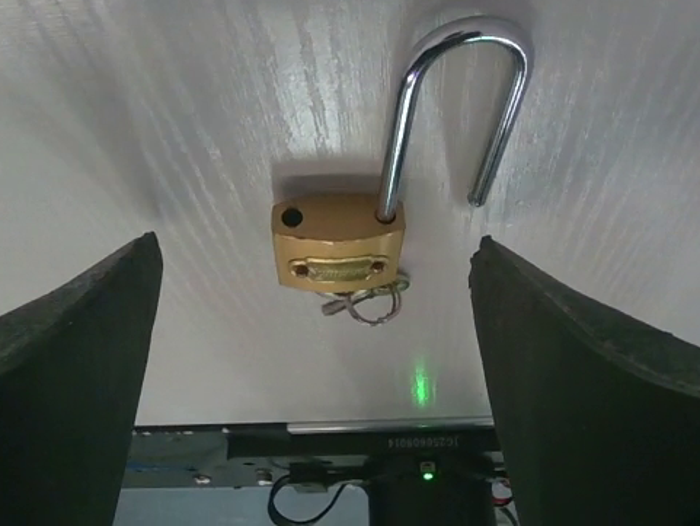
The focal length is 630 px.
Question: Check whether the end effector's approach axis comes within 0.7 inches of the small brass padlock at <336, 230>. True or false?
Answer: True.

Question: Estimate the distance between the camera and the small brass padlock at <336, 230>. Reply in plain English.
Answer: That's 5.8 inches.

